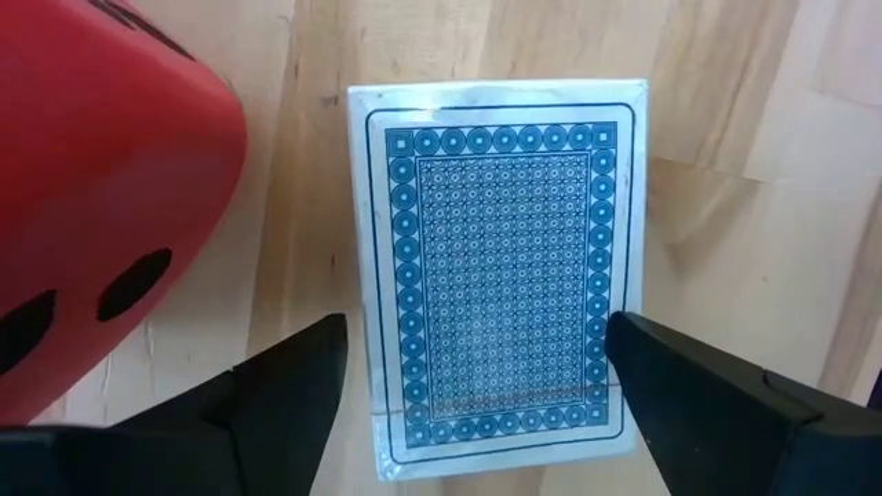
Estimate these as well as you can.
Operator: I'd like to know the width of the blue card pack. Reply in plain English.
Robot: Measured across, the blue card pack comes to 6.3 cm.
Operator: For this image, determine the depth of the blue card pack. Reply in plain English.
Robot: The range from the camera to the blue card pack is 9.7 cm.
